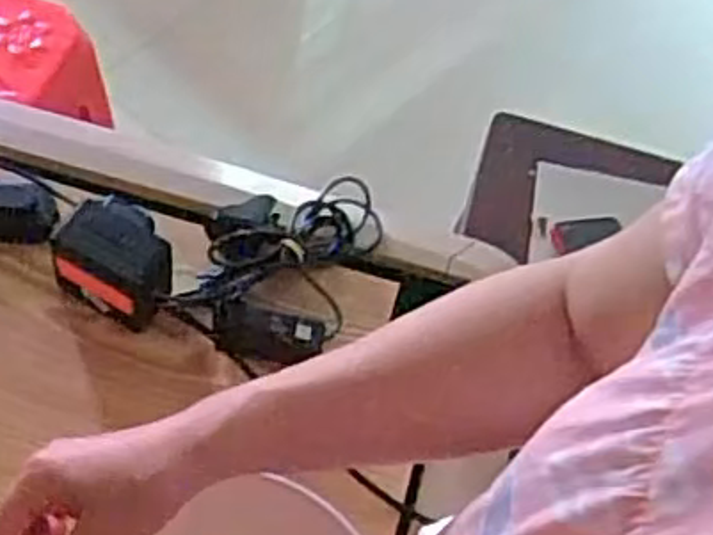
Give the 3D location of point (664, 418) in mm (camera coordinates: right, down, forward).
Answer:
(93, 49, 359)

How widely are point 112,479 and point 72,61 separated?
772mm

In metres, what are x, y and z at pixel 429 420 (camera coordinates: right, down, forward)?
(0.031, 0.074, 0.507)

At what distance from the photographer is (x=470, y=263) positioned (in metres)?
0.817

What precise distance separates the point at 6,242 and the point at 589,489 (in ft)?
1.686

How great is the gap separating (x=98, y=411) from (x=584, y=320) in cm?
34.6

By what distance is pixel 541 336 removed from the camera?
19.76 inches

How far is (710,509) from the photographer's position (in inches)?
12.90

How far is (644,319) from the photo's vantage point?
0.488m

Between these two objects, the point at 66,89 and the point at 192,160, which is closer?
the point at 192,160

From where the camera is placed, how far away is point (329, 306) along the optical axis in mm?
737

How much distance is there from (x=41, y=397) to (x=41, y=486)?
9.05 inches

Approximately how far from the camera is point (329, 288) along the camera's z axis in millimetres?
746

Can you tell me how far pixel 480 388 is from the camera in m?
0.503

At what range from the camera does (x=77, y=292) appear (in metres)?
0.722

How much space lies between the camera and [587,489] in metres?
0.375

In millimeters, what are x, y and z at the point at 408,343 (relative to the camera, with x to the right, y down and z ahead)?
(21, 37, 511)

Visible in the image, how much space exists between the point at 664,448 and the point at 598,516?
0.033m

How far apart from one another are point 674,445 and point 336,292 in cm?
41.5
